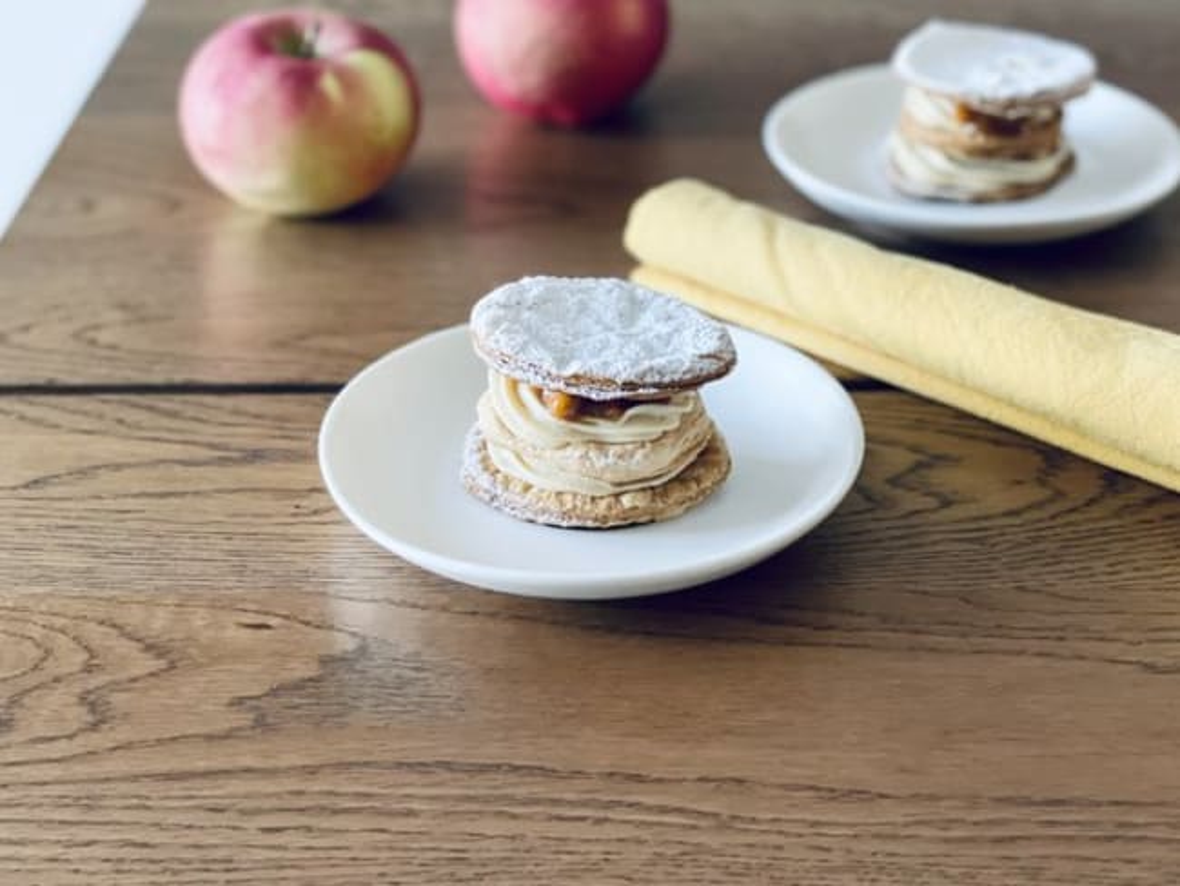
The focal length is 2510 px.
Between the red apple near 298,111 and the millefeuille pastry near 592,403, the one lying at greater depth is the red apple.
